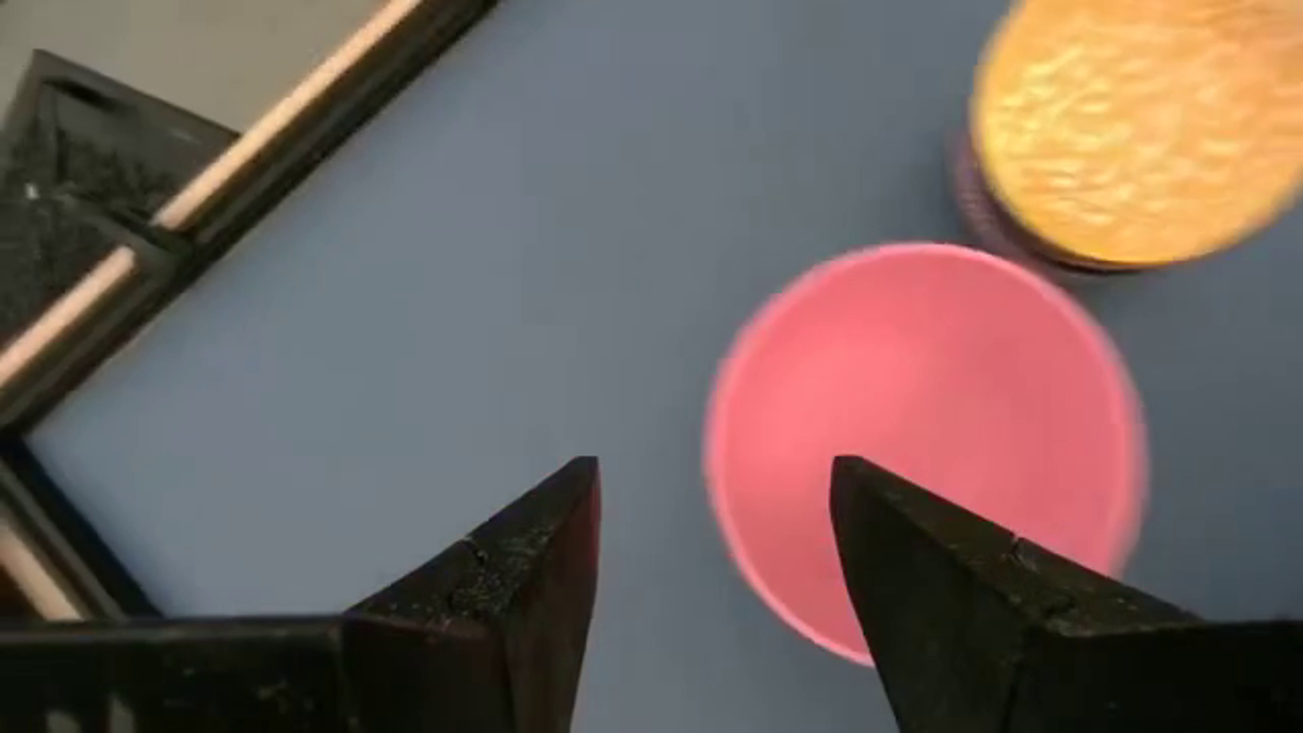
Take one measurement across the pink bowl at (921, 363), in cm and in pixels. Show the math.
Physical span ≈ 15.5 cm
Edges: (715, 512), (1119, 361)
Span in pixels = √((1119 - 715)² + (512 - 361)²) = 431 px
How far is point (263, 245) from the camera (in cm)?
37.4
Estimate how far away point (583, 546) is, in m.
0.088
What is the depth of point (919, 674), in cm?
7.8
